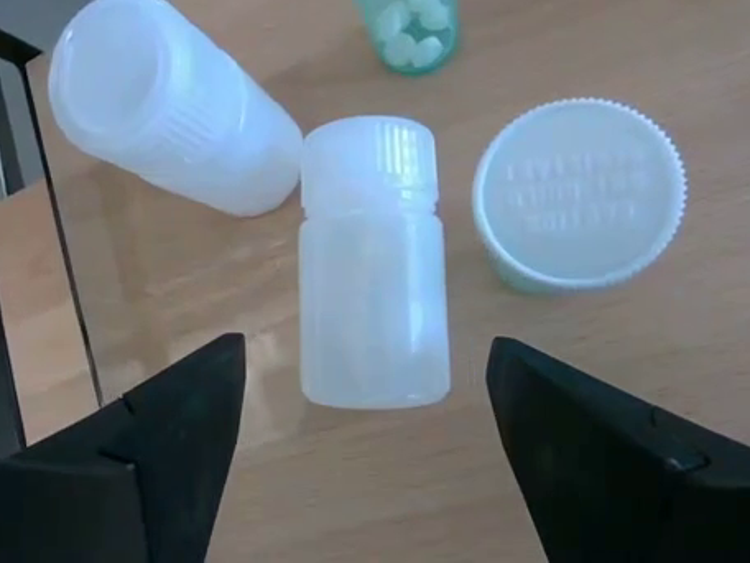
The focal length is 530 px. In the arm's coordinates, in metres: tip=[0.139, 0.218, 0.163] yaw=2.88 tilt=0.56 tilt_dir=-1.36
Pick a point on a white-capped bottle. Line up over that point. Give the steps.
White-capped bottle: pixel (375, 356)
Where the gripper would land: (370, 364)
Error right in the image ≈ 0.002 m
Error up in the image ≈ 0.001 m
Image right, in the arm's axes = (cos(yaw), sin(yaw)) = (cos(2.88), sin(2.88)) = (-0.966, 0.259)
Image up, in the arm's axes = (-sin(yaw), cos(yaw)) = (-0.259, -0.966)
Move = error right × image right + error up × image up = 0.002 × (-0.966, 0.259) + 0.001 × (-0.259, -0.966) = (-0.002, 0.000) m
Goal = tip + move = (0.139, 0.218) + (-0.002, 0.000) = (0.137, 0.218) m
Distance to move = √((-0.002)² + 0.000²) = 0.002 m
Lined up already (within 0.02 m)? 0.002 < 0.02, so yes
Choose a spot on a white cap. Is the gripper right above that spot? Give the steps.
White cap: pixel (581, 173)
Where the gripper would land: (370, 364)
Error right in the image ≈ 0.036 m
Error up in the image ≈ 0.026 m
Image right, in the arm's axes = (cos(yaw), sin(yaw)) = (cos(2.88), sin(2.88)) = (-0.966, 0.259)
Image up, in the arm's axes = (-sin(yaw), cos(yaw)) = (-0.259, -0.966)
Move = error right × image right + error up × image up = 0.036 × (-0.966, 0.259) + 0.026 × (-0.259, -0.966) = (-0.042, -0.016) m
Goal = tip + move = (0.139, 0.218) + (-0.042, -0.016) = (0.097, 0.202) m
Distance to move = √((-0.042)² + (-0.016)²) = 0.045 m
Lined up (within 0.02 m)? 0.045 ≥ 0.02, so no
